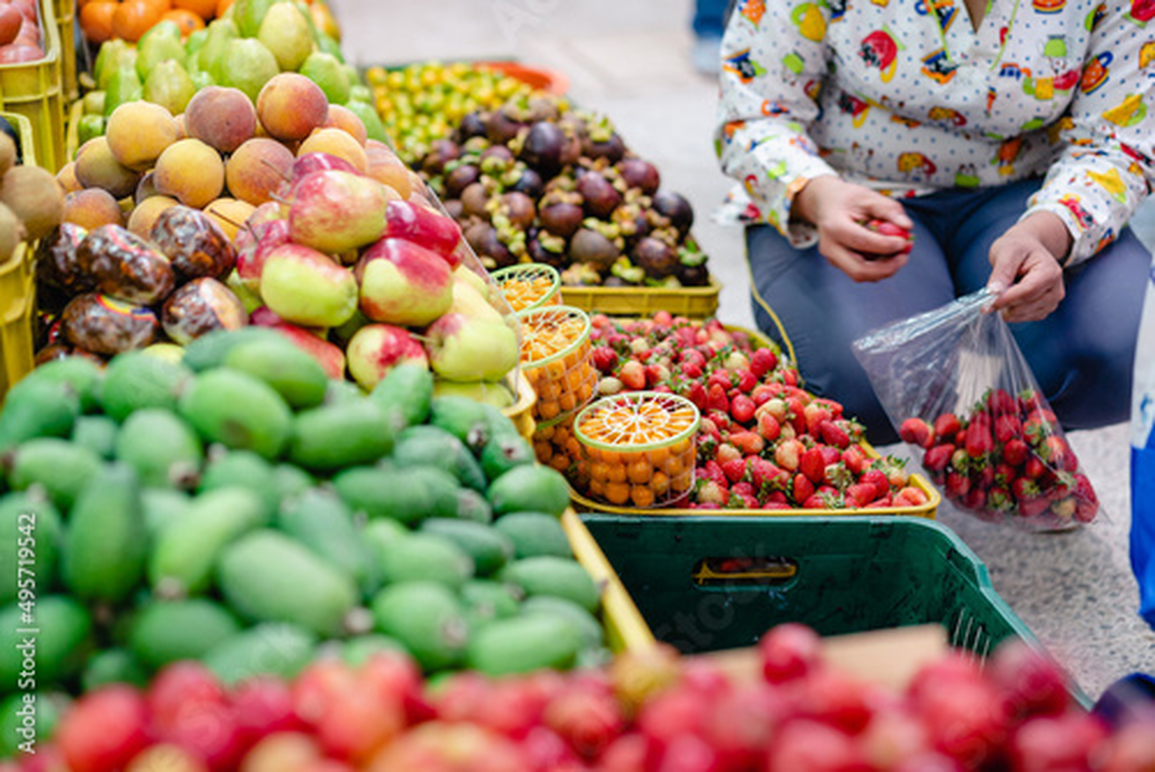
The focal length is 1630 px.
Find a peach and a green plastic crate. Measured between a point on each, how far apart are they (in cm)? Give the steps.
Peach: pixel (220, 119), depth: about 168.9 cm
Green plastic crate: pixel (800, 576), depth: about 164.0 cm
Difference in the image plane: about 75.7 cm
Depth difference = 168.9 - 164.0 = 4.9 cm
Distance = sqrt(difference in the image plane^2 + depth difference^2) = sqrt(75.7^2 + 4.9^2) = 75.9 cm
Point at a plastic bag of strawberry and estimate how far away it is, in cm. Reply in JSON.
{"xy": [978, 417], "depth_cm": 191.4}
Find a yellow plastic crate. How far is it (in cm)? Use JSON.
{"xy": [645, 299], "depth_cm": 223.6}
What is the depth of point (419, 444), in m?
1.350
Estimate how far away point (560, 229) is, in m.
2.281
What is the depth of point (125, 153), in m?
1.685
